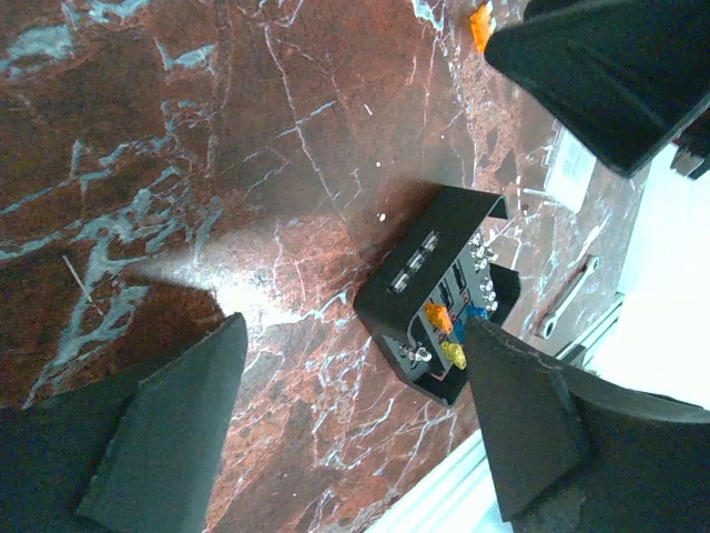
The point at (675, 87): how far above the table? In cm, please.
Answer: 9.2
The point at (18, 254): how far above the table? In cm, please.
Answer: 0.0
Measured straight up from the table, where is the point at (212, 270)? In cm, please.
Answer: 0.0
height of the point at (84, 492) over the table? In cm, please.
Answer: 6.4
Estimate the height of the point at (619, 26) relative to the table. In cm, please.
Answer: 7.2
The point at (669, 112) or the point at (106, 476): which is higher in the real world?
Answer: point at (669, 112)
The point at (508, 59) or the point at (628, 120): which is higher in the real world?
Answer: point at (628, 120)
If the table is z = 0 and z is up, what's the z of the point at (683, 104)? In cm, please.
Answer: 9.5
